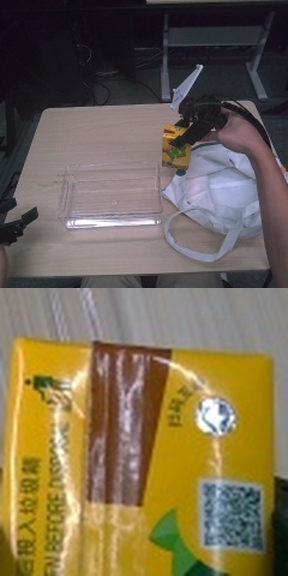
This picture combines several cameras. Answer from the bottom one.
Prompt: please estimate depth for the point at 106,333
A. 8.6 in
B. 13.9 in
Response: B

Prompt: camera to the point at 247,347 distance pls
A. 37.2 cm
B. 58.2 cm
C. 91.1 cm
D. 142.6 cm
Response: A

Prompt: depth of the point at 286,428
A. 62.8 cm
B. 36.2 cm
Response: B

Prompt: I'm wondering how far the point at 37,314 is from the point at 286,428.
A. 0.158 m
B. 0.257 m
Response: A

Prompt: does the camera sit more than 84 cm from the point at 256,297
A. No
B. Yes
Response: A

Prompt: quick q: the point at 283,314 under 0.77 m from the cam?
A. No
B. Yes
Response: B

